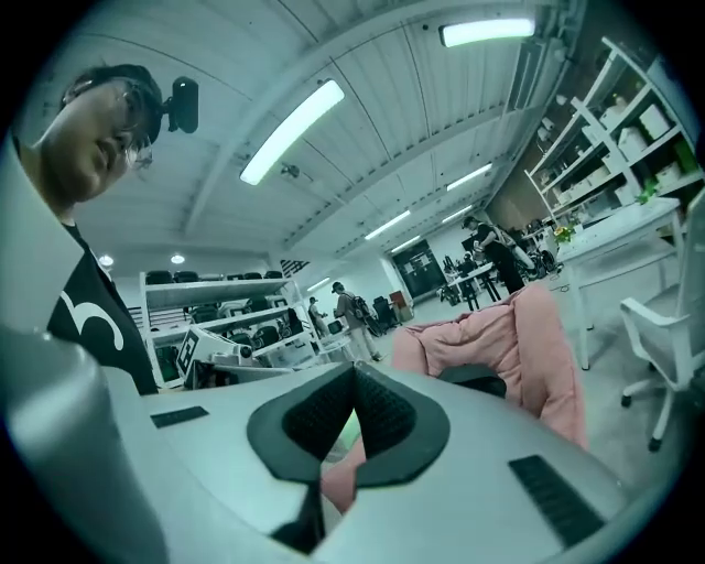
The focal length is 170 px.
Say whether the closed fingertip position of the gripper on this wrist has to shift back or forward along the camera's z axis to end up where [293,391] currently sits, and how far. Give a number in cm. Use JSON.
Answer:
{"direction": "back", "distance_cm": 4.2}

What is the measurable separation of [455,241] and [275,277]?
5209 millimetres

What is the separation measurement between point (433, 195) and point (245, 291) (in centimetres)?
467.2

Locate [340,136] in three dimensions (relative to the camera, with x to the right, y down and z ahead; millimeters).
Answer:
(-172, -1790, 1662)

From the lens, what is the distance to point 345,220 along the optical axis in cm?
362.7

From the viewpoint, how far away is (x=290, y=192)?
222.6cm

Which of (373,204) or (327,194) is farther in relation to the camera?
(373,204)

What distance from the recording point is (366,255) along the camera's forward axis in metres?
5.247

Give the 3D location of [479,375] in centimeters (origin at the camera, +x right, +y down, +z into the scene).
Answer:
(33.2, 25.0, 34.6)

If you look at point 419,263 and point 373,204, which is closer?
point 373,204

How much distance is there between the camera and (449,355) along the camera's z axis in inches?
21.52

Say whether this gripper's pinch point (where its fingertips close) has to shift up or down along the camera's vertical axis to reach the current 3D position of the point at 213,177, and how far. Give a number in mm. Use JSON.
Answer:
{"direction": "up", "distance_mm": 1107}

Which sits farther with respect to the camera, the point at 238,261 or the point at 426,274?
the point at 426,274

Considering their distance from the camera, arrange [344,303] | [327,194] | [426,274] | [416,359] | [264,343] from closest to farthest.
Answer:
[416,359]
[264,343]
[327,194]
[344,303]
[426,274]

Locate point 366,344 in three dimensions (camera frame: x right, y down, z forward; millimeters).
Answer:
(210, 1162, 2945)

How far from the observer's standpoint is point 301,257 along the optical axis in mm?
3933

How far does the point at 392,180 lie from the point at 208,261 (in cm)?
355.4

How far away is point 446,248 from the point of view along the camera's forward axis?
4902 millimetres

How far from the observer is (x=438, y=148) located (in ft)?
7.554

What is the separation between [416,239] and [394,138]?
3.599 metres

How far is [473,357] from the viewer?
0.475m

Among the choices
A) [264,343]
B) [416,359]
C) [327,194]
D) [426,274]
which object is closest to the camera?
[416,359]

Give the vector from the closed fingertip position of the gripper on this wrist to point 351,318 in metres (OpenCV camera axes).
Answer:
(-0.047, 0.642, 2.901)

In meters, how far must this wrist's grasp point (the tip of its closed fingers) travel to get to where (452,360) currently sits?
0.615

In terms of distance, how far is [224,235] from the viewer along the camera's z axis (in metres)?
2.294

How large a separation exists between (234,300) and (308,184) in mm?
2056

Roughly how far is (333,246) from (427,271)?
303.7 cm
